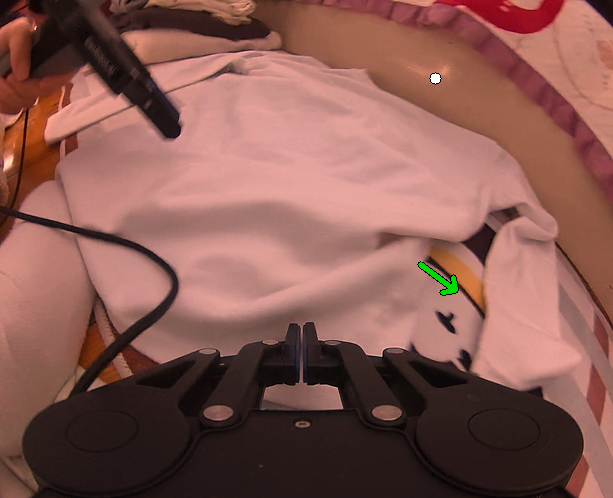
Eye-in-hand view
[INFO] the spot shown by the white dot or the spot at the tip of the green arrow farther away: the spot shown by the white dot
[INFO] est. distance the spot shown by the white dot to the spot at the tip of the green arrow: 400 mm
